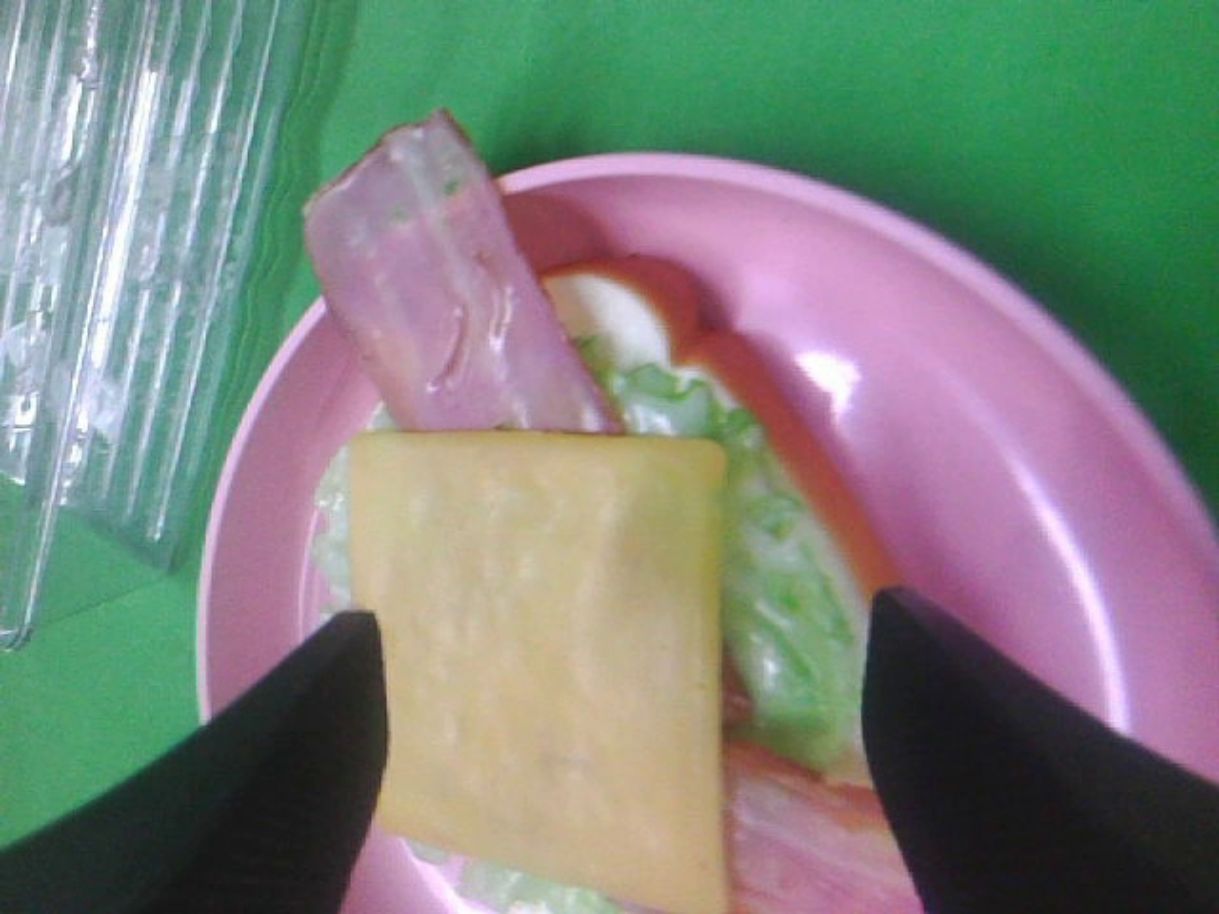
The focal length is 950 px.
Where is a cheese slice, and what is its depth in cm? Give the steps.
Pixel: (536, 570)
Edge pixels: (536, 432), (540, 874)
Apparent span = sqrt((540 - 536)**2 + (874 - 432)**2) = 442 px
Physical span ~ 8.8 cm
Distance = focal length * physical span / apparent span = 950 * 8.8 / 442 = 18.9 cm
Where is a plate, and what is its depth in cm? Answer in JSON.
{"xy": [1021, 494], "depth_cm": 16.1}
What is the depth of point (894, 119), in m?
0.173
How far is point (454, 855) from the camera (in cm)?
19.8
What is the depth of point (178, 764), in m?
0.082
